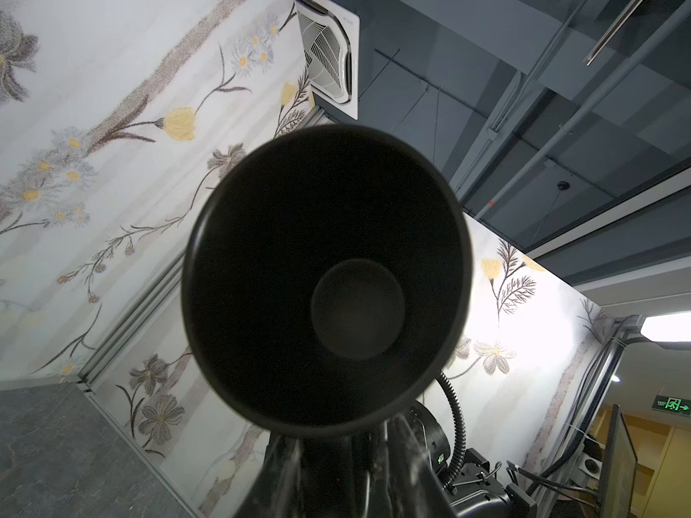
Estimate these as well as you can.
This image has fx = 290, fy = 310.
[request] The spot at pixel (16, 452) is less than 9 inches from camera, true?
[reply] No.
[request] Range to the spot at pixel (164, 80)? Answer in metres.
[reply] Around 0.526 metres.
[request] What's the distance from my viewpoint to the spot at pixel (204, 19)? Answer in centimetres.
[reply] Around 52.9 centimetres.
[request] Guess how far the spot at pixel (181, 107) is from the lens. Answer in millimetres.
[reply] Around 581 millimetres.
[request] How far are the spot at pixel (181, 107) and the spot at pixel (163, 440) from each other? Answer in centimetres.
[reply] Around 71.1 centimetres.
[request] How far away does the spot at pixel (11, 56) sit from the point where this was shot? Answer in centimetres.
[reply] Around 35.4 centimetres.
